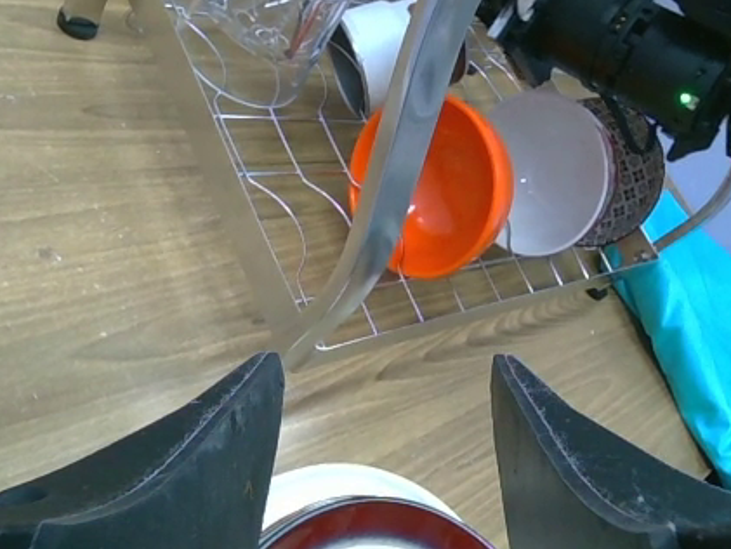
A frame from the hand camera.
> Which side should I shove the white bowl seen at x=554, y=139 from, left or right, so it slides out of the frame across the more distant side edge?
right
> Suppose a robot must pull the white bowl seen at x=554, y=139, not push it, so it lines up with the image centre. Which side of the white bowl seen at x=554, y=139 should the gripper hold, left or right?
left
